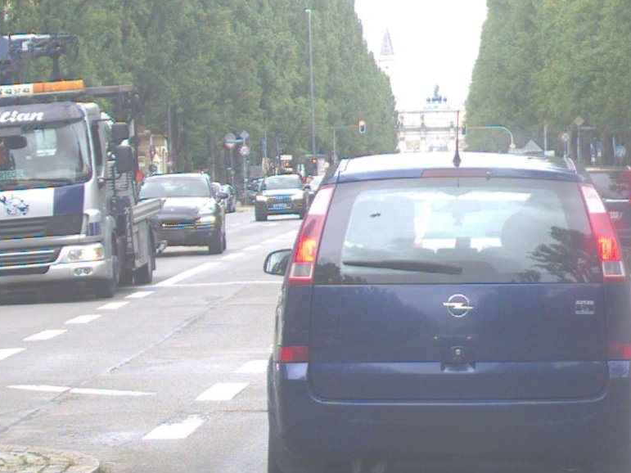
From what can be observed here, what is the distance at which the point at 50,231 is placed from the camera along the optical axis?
1445 inches

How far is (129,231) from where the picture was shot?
36.8 m

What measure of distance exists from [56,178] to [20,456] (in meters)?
22.0

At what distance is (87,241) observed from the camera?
36630 mm

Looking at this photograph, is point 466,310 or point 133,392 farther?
point 133,392

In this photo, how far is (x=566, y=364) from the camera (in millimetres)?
11493

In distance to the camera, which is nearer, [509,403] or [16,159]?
[509,403]

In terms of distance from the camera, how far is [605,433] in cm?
1147

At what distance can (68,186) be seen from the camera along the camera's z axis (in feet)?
120

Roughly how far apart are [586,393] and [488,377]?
0.42 metres

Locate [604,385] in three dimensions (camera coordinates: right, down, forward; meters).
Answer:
(1.19, 0.61, 11.55)

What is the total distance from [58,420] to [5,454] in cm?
326

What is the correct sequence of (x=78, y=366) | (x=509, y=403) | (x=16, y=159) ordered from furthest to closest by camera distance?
(x=16, y=159) → (x=78, y=366) → (x=509, y=403)

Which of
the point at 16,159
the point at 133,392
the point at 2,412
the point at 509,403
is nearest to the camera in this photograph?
the point at 509,403

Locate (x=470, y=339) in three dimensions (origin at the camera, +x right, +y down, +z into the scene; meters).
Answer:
(0.63, 0.42, 11.48)

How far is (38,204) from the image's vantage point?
120 feet

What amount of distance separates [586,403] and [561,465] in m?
0.27

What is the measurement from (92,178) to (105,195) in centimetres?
42

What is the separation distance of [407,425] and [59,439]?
18.7 ft

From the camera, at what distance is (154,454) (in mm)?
15754

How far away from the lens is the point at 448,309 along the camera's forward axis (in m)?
11.5

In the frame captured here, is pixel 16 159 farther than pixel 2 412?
Yes

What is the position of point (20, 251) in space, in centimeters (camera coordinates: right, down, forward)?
(-383, 19, 3673)
